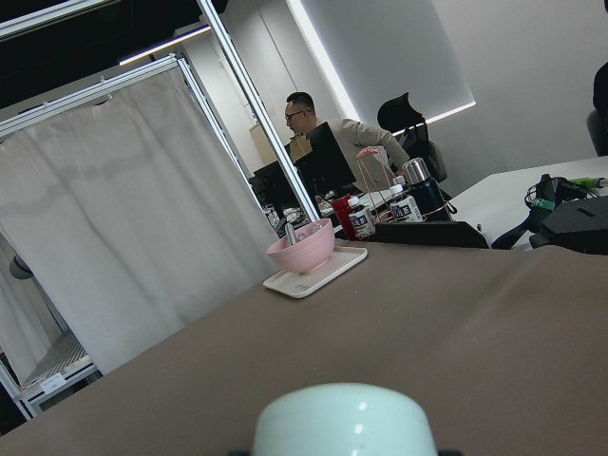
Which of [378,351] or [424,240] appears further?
[424,240]

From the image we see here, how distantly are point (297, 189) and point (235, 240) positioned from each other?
622 mm

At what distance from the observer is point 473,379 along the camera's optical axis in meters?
0.47

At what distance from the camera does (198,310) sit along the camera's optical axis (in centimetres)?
184.9

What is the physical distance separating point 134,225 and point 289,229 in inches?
32.75

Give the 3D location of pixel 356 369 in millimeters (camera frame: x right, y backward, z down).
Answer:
(72, -610, 198)

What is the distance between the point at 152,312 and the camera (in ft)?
5.86

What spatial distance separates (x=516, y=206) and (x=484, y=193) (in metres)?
0.27

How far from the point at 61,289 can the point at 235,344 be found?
1063 mm

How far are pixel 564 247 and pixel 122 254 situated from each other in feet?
5.15

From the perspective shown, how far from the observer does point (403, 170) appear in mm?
1196

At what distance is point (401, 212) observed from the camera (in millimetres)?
1098

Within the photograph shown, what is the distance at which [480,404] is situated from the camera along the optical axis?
43.6 cm

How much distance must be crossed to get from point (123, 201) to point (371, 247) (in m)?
1.12

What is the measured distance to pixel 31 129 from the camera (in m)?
1.66

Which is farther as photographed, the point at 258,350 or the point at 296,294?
the point at 296,294

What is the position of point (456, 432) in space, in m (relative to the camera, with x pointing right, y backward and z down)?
(0.143, -0.415, 0.195)

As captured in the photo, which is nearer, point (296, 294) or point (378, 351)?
point (378, 351)

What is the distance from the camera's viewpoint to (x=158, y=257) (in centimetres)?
180.2

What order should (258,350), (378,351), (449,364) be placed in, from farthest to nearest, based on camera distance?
(258,350) → (378,351) → (449,364)

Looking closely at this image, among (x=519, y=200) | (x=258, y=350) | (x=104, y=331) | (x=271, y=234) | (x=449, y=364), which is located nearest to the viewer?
(x=449, y=364)

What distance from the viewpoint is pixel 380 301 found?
78.6 centimetres

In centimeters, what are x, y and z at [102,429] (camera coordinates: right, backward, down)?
(-39.6, -85.4, 39.7)
